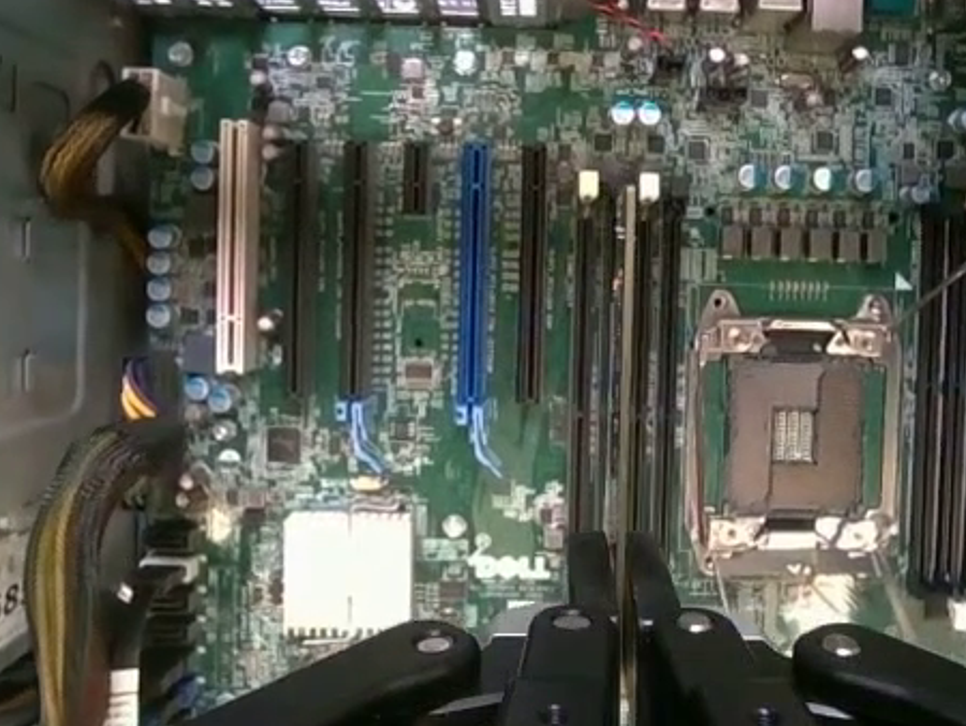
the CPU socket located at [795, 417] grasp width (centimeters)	7.6
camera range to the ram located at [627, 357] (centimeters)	30.1
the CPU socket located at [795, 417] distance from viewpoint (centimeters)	30.4
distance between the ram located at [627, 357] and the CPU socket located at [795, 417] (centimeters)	6.5
